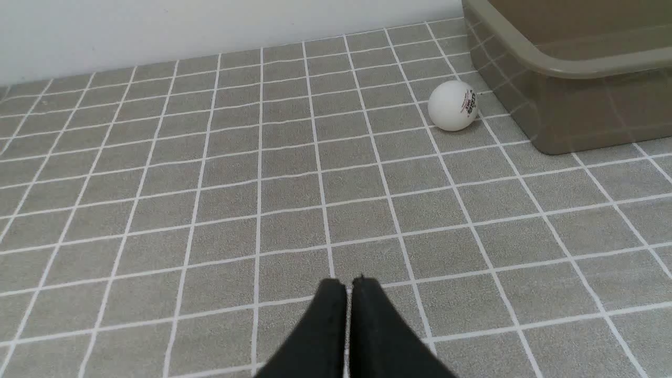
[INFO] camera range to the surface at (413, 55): 49.6 centimetres
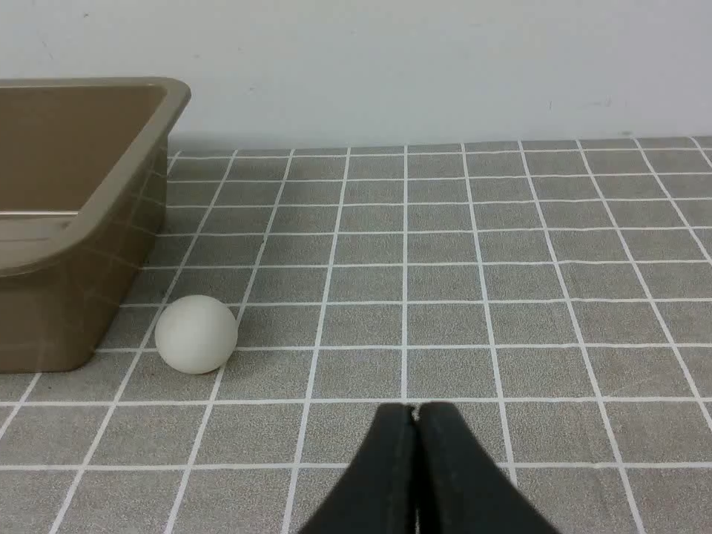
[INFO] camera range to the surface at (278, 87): 56.6 centimetres
